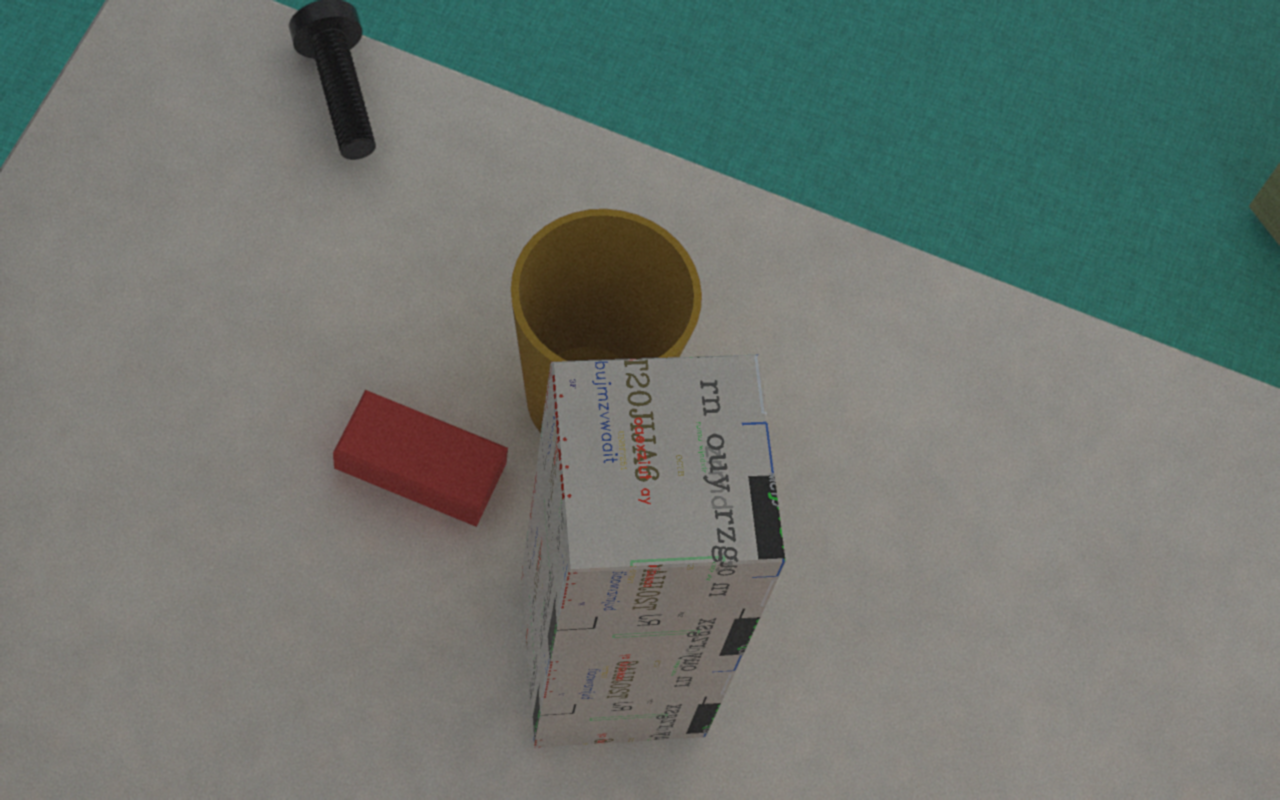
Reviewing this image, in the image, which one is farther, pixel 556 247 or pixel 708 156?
pixel 708 156

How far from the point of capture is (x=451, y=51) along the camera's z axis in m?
1.68

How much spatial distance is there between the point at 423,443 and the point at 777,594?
152 mm

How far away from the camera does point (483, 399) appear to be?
85.4 centimetres

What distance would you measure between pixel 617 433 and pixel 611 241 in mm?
173

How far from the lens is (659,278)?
806 millimetres

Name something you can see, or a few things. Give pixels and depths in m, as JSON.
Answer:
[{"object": "bolt", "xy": [336, 69], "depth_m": 0.888}, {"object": "block", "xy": [420, 458], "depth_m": 0.820}]

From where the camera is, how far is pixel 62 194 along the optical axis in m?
0.88

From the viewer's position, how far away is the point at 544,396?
2.634 feet

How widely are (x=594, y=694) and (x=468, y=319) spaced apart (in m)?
0.20

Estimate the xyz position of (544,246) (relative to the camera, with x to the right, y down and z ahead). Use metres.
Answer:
(-0.036, -0.058, 0.788)

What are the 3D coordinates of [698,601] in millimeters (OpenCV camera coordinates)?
(18, 63, 658)

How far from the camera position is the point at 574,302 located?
835 mm

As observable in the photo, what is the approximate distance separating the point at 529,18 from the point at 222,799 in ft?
3.38

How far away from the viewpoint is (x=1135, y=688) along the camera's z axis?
2.720ft

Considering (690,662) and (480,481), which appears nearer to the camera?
(690,662)

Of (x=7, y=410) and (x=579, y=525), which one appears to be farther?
(x=7, y=410)

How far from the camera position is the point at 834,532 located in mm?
845
